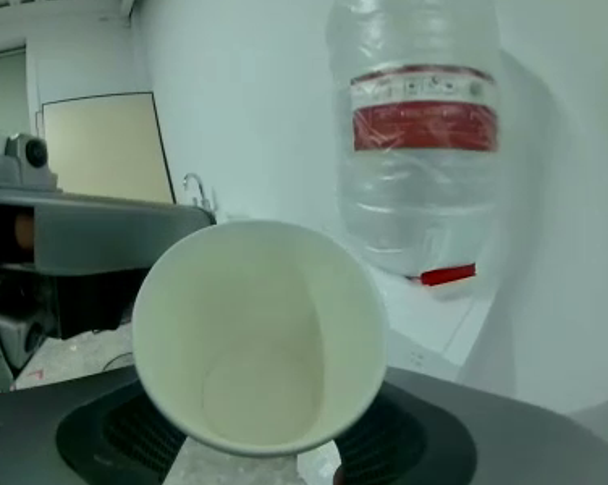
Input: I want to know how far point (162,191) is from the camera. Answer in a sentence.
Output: The depth of point (162,191) is 171.2 cm.
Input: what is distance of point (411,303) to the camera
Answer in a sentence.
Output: The distance between the lens and point (411,303) is 34.6 cm.
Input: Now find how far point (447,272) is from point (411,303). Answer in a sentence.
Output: Going straight from point (411,303) to point (447,272) covers 6.7 cm.
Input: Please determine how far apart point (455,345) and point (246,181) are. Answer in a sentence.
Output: Between point (455,345) and point (246,181), the distance is 91.7 cm.
